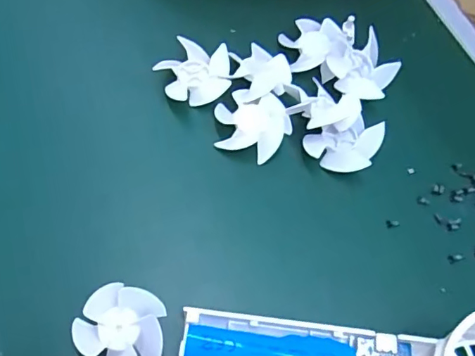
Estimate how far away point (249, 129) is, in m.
0.274
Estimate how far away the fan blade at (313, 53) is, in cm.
29.7
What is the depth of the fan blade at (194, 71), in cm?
29.4
